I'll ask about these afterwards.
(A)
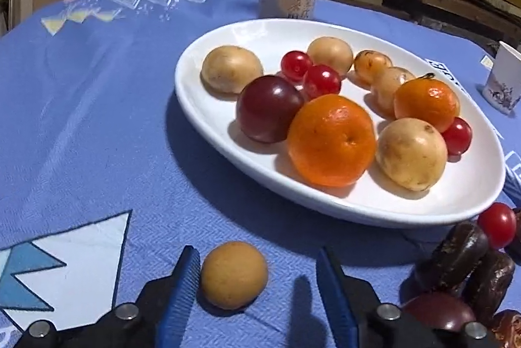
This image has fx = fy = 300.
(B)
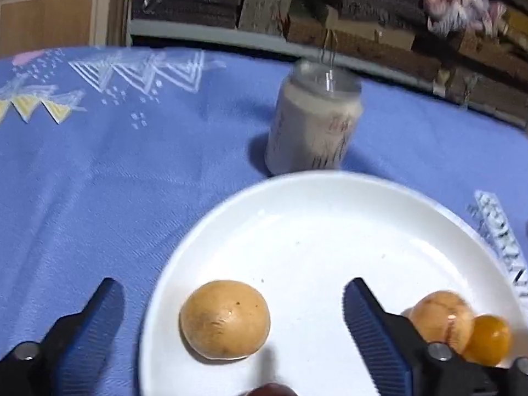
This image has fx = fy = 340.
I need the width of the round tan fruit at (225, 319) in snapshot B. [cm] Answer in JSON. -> {"answer_cm": 4.5}
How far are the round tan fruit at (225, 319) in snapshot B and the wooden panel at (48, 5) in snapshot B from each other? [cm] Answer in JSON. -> {"answer_cm": 118.7}
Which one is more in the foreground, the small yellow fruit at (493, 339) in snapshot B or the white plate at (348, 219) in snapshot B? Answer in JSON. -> {"answer": "small yellow fruit"}
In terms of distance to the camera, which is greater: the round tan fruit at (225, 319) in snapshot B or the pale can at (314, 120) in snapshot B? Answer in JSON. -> {"answer": "pale can"}
